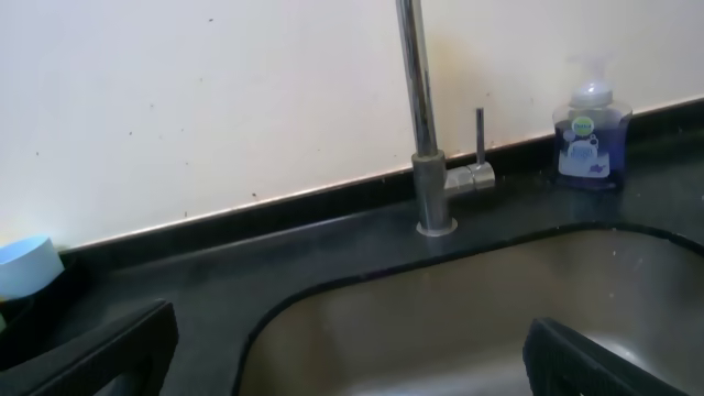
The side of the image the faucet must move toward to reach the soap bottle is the right.
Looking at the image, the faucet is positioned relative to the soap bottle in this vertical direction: down.
